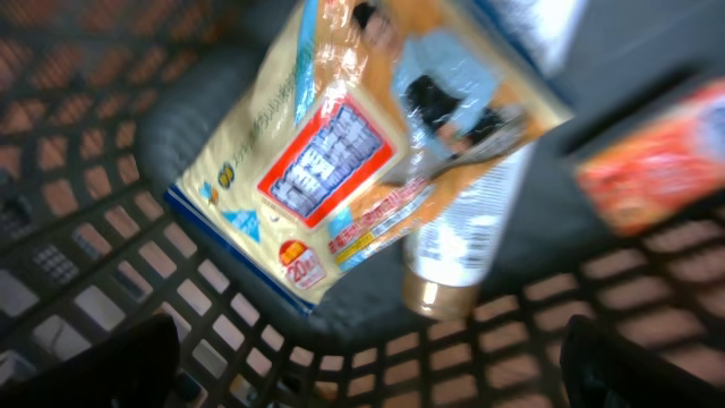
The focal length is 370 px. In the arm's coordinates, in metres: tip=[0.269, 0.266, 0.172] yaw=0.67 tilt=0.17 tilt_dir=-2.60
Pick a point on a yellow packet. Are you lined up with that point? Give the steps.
Yellow packet: at (312, 170)
Where the gripper would land: (394, 192)
Error right in the picture ≈ -0.045 m
Error up in the picture ≈ 0.005 m
Picture right, in the arm's axes = (cos(yaw), sin(yaw)) = (cos(0.67), sin(0.67)) = (0.784, 0.621)
Picture up, in the arm's axes = (-sin(yaw), cos(yaw)) = (-0.621, 0.784)
Move = error right × picture right + error up × picture up = -0.045 × (0.784, 0.621) + 0.005 × (-0.621, 0.784) = (-0.038, -0.024) m
New position = tip + move = (0.269, 0.266) + (-0.038, -0.024) = (0.231, 0.242) m
Distance to move = √((-0.038)² + (-0.024)²) = 0.045 m
Lined up (within 0.02 m)? 0.045 ≥ 0.02, so no
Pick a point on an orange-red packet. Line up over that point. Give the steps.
Orange-red packet: at (651, 170)
Where the gripper would land: (394, 192)
Error right in the picture ≈ 0.126 m
Error up in the picture ≈ 0.011 m
Picture right, in the arm's axes = (cos(yaw), sin(yaw)) = (cos(0.67), sin(0.67)) = (0.784, 0.621)
Picture up, in the arm's axes = (-sin(yaw), cos(yaw)) = (-0.621, 0.784)
Move = error right × picture right + error up × picture up = 0.126 × (0.784, 0.621) + 0.011 × (-0.621, 0.784) = (0.092, 0.087) m
New position = tip + move = (0.269, 0.266) + (0.092, 0.087) = (0.361, 0.353) m
Distance to move = √(0.092² + 0.087²) = 0.127 m
Lined up before the move (within 0.02 m)? 0.127 ≥ 0.02, so no
